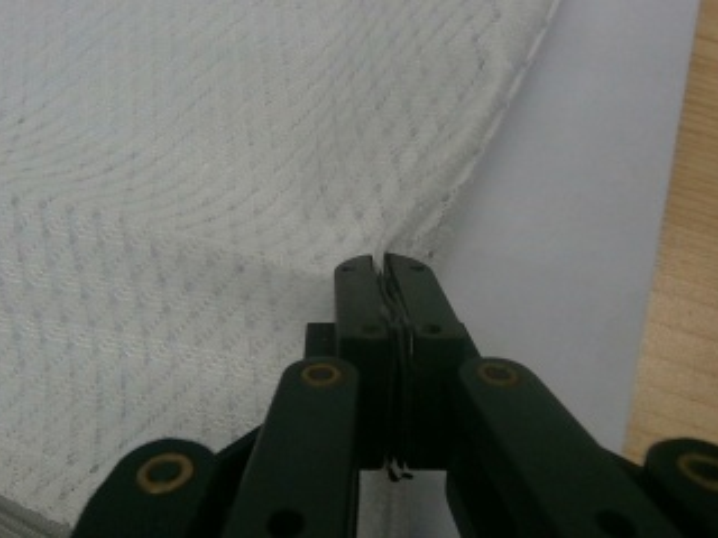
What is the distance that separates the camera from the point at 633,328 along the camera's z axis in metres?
0.14

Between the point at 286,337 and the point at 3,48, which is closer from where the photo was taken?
the point at 286,337

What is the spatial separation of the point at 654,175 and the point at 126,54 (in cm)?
17.2

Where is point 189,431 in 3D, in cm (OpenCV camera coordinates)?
(-3.8, 3.6, 10.7)

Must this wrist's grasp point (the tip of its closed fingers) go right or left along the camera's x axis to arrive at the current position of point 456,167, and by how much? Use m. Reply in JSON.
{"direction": "right", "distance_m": 0.023}

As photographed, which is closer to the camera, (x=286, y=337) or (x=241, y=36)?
(x=286, y=337)

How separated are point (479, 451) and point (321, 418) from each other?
0.02 m

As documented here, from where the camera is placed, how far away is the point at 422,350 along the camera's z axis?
0.08m

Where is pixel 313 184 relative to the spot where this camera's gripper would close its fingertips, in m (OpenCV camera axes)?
(-0.017, -0.030, 0.024)

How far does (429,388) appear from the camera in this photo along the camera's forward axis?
0.251 ft

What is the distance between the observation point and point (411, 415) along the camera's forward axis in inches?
3.00

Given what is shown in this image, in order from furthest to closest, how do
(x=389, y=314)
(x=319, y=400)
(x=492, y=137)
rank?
(x=492, y=137) > (x=389, y=314) > (x=319, y=400)

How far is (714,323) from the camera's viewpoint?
15.0 centimetres

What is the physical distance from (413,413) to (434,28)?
0.443 ft

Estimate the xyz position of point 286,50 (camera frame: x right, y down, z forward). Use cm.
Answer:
(-2.4, -7.3, 16.1)

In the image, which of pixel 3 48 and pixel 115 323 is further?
pixel 3 48

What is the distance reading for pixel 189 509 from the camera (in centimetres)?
5.0

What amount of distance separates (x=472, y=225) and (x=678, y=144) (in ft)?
0.27

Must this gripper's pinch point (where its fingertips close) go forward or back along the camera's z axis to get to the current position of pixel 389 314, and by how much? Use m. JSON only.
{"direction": "back", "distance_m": 0.027}

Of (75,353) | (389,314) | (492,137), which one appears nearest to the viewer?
(389,314)

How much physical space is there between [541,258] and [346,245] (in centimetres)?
6.2

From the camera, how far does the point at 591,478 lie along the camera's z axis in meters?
0.05

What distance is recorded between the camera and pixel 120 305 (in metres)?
0.12

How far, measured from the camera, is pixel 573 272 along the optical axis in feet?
0.48

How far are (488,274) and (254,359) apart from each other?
0.223 ft

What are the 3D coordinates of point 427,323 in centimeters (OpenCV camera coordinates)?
(1.1, 0.9, 8.1)

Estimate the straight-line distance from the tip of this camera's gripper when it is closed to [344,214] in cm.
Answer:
2.9
